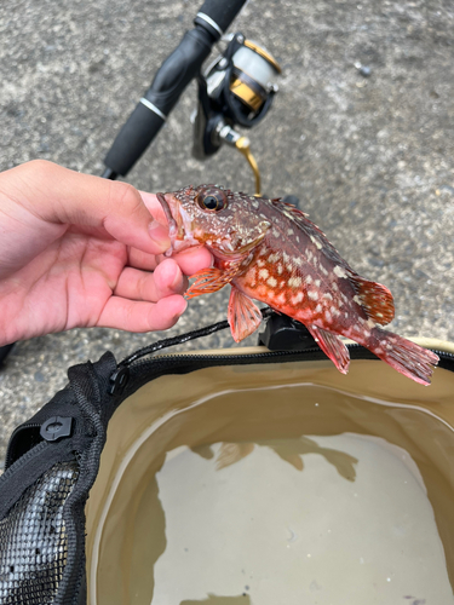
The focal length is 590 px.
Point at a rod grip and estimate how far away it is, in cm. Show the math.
Location: (133, 139)
Endpoints: (113, 171), (151, 110)
Apparent span = √((151 − 113)² + (171 − 110)²) = 72 px
True span ≈ 4.8 cm
Distance from the camera = focal length × true span ÷ apparent span = 590 × 4.8 ÷ 72 = 39.3 cm
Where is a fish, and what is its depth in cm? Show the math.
Location: (286, 275)
Endpoints: (157, 195), (431, 369)
Apparent span = √((431 − 157)² + (369 − 195)²) = 325 px
True span ≈ 17.3 cm
Distance from the camera = focal length × true span ÷ apparent span = 590 × 17.3 ÷ 325 = 31.4 cm
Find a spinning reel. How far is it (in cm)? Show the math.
Location: (234, 98)
Endpoints: (214, 153), (250, 40)
Apparent span = √((250 − 214)² + (153 − 40)²) = 119 px
True span ≈ 7.9 cm
Distance from the camera = focal length × true span ÷ apparent span = 590 × 7.9 ÷ 119 = 39.2 cm
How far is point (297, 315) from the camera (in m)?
0.31
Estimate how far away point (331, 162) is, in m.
0.52
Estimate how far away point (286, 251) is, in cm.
31.5
